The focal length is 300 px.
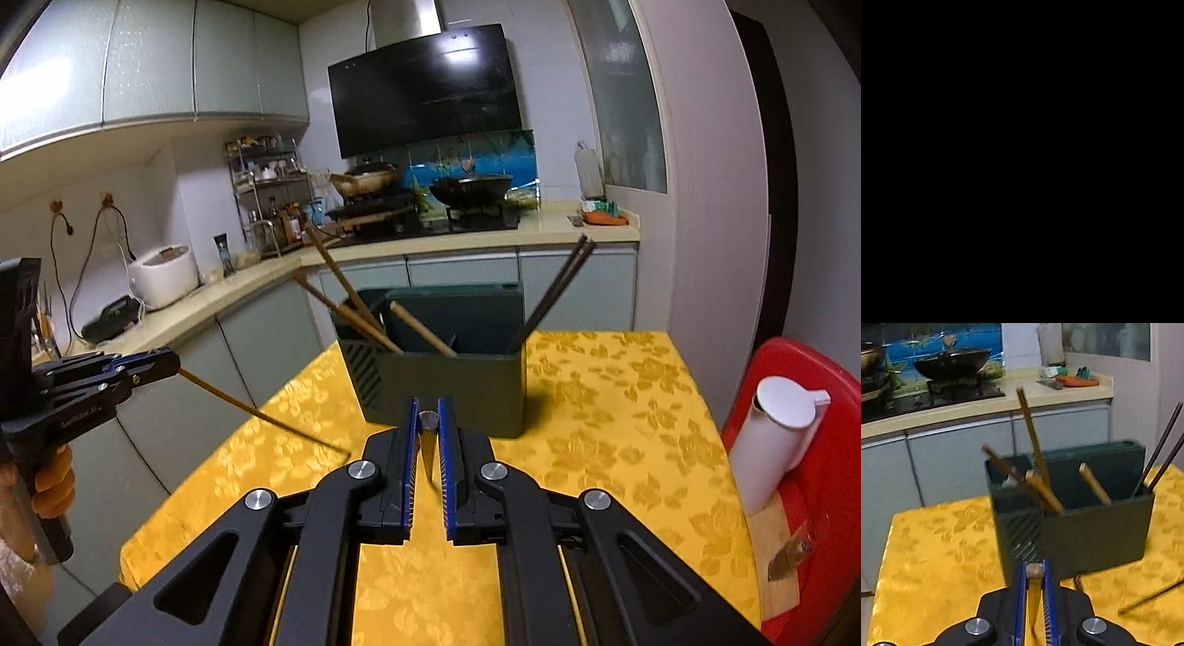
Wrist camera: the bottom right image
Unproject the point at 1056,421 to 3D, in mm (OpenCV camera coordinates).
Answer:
(121, -231, 1072)

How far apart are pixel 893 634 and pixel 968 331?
4.593 feet

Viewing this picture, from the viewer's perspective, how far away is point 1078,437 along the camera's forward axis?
1124 mm

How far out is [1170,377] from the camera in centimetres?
80.4

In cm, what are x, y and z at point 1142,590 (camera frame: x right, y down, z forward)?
(16.2, 14.3, 36.5)

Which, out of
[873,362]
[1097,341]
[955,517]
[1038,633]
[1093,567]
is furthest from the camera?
[1097,341]

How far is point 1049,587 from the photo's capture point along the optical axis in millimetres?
100

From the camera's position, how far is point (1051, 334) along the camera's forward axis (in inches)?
53.06

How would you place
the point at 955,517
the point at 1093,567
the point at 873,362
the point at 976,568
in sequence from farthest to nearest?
1. the point at 873,362
2. the point at 955,517
3. the point at 976,568
4. the point at 1093,567

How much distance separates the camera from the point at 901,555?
0.475 meters

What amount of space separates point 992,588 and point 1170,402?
78.6cm

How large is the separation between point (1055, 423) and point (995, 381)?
495mm

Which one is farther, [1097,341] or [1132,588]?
[1097,341]

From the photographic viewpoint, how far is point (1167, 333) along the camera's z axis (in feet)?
2.422

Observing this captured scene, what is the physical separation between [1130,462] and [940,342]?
129.0 centimetres

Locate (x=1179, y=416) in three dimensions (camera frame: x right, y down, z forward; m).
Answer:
(0.513, -0.227, 0.874)

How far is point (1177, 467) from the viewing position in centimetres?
96.0

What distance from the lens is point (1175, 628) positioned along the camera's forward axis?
301 mm

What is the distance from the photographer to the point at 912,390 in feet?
4.507

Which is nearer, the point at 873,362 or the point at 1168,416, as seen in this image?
the point at 1168,416

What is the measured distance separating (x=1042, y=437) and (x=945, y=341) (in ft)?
1.880

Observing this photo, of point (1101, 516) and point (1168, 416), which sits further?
point (1168, 416)

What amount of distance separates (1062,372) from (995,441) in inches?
24.06
